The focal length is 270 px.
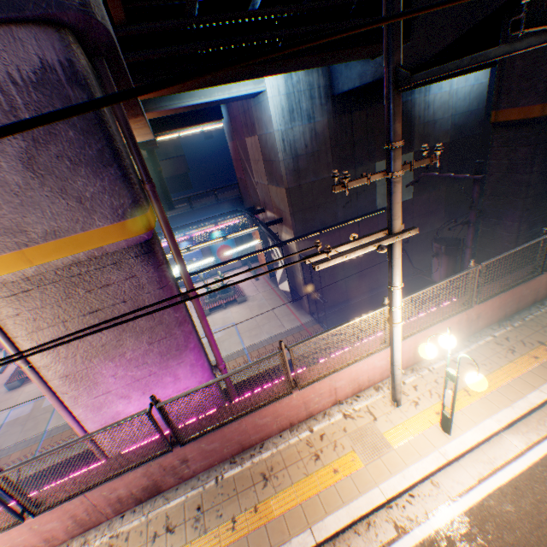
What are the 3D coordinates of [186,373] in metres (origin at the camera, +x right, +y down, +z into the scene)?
(-2.12, 2.43, 6.68)

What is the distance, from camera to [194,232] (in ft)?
64.8

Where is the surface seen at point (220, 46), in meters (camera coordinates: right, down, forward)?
(-1.47, -6.35, 7.65)

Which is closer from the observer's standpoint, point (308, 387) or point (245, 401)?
point (245, 401)

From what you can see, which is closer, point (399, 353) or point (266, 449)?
point (399, 353)

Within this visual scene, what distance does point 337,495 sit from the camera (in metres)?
4.94

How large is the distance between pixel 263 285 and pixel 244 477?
64.5 ft

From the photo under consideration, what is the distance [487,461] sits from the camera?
5.07 m

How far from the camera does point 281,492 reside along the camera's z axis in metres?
5.14

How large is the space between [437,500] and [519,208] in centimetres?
907

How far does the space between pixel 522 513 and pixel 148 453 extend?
6516 millimetres

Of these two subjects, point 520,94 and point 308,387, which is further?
point 520,94

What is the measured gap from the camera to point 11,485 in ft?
14.3

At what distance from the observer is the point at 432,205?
2003 cm

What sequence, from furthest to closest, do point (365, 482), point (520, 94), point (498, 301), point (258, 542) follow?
point (520, 94) > point (498, 301) > point (365, 482) > point (258, 542)

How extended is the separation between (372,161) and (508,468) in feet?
52.9

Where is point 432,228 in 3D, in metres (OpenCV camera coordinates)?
(12.18, -3.43, 20.91)

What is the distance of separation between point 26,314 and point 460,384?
29.9 ft

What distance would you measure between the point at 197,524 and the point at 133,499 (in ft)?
4.58

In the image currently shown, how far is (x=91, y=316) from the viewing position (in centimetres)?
543

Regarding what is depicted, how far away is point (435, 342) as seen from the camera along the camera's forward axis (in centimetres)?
697

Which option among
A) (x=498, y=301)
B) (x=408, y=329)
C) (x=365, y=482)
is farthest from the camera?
(x=498, y=301)

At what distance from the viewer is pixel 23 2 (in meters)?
3.57
